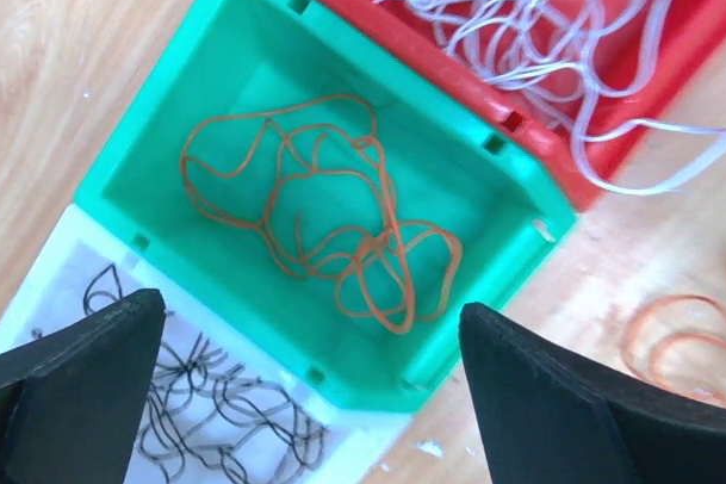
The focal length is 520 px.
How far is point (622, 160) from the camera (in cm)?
21.2
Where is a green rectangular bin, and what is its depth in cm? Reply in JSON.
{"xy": [266, 53], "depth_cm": 26.3}
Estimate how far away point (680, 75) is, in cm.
20.8
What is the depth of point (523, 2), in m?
0.224
